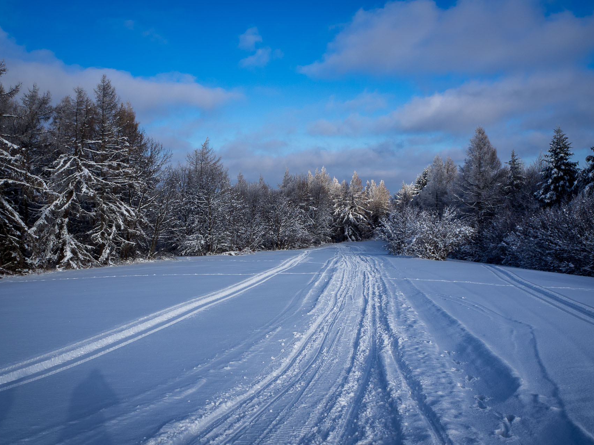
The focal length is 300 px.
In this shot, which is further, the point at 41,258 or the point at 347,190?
the point at 347,190

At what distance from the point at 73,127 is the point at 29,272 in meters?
7.86

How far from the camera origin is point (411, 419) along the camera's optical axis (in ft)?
8.99

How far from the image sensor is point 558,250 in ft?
44.9

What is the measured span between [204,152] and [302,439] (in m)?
27.9

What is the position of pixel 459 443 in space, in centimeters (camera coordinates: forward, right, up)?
(239, 131, -178)

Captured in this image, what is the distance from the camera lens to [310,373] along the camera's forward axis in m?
3.69

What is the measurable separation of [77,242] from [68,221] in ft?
4.45

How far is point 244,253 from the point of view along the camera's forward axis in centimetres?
2632

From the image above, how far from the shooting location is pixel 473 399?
3016mm

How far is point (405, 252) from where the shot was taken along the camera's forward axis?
20727 millimetres

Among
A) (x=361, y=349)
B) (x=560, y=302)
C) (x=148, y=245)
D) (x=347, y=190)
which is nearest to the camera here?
(x=361, y=349)

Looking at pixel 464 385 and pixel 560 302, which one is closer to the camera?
pixel 464 385

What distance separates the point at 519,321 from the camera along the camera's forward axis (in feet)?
16.9

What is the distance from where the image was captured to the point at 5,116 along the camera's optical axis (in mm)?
14217

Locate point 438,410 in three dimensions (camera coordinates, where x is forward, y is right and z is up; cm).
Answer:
(285, 135, -179)

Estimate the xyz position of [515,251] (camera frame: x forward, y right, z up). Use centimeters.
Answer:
(1651, 1216, -162)

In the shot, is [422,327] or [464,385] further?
[422,327]

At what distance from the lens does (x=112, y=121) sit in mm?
18250

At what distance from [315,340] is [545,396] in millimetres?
2833

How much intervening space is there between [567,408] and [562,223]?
14863 mm

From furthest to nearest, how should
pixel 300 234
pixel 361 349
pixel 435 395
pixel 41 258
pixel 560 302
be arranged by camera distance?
pixel 300 234 → pixel 41 258 → pixel 560 302 → pixel 361 349 → pixel 435 395

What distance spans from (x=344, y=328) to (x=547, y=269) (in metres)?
14.5
